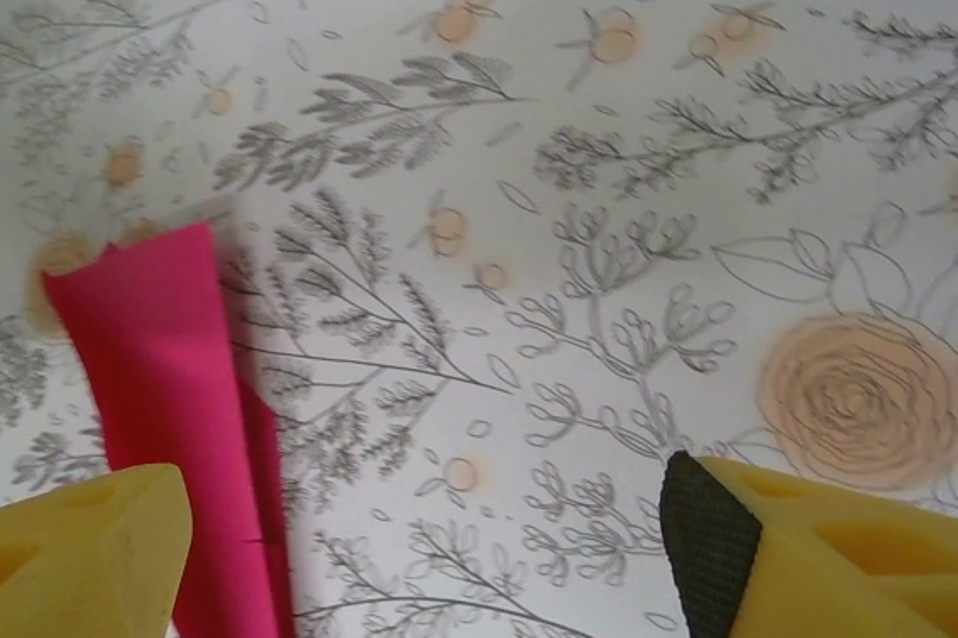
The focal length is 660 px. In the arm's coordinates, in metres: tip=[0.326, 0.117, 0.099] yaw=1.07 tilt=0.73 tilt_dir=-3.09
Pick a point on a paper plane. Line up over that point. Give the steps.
Paper plane: at (154, 325)
Spot straight below the gripper: (567, 426)
Offset right in the picture ≈ -0.131 m
Offset up in the picture ≈ 0.030 m
Picture right, in the arm's axes = (cos(yaw), sin(yaw)) = (cos(1.07), sin(1.07)) = (0.480, 0.877)
Picture up, in the arm's axes = (-sin(yaw), cos(yaw)) = (-0.877, 0.480)
Move = offset right · picture right + offset up · picture up = -0.131 · (0.480, 0.877) + 0.030 · (-0.877, 0.480) = (-0.089, -0.100) m
Goal = tip + move = (0.326, 0.117) + (-0.089, -0.100) = (0.237, 0.017) m
Distance to move = √((-0.089)² + (-0.100)²) = 0.134 m
Already lined up (within 0.02 m)? 0.134 ≥ 0.02, so no
